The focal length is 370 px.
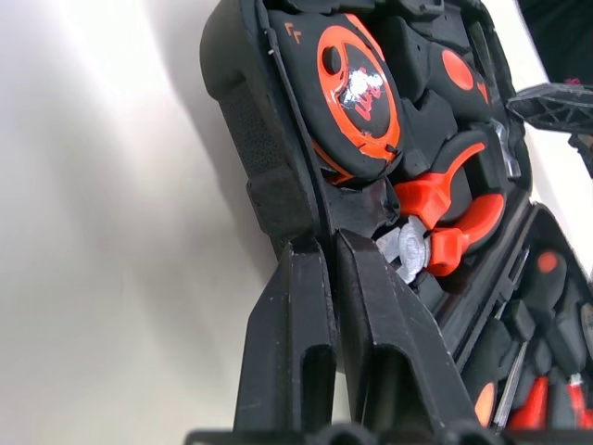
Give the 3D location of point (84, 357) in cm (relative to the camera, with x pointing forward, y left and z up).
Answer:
(8.7, 5.1, -3.2)

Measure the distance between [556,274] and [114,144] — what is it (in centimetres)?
24.3

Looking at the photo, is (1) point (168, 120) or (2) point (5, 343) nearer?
(2) point (5, 343)

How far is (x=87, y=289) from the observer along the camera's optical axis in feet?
0.299

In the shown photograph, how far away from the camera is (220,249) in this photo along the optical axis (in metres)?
0.118

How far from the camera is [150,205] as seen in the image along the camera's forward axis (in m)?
0.107

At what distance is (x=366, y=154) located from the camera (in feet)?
0.372

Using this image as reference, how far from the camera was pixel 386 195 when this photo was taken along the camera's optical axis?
0.128 metres

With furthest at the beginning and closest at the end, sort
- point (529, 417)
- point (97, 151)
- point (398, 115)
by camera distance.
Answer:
point (529, 417), point (398, 115), point (97, 151)

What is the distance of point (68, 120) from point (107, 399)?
7.3 centimetres

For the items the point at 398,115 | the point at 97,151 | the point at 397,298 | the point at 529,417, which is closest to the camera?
the point at 397,298

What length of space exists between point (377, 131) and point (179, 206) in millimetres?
67

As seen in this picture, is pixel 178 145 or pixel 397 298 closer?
pixel 397 298

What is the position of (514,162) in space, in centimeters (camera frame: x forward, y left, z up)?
(21.8, -13.0, 3.7)

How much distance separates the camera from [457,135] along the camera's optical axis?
170 millimetres

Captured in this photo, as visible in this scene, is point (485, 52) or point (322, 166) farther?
point (485, 52)

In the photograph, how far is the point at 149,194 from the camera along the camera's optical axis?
108 mm

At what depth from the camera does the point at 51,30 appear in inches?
3.99

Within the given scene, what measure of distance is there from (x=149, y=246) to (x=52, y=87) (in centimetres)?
5.0

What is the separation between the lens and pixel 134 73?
0.372ft

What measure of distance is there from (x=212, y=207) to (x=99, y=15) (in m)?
0.068

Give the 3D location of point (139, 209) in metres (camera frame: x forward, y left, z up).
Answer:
(0.105, 0.045, 0.004)

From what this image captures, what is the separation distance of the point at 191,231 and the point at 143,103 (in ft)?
0.139
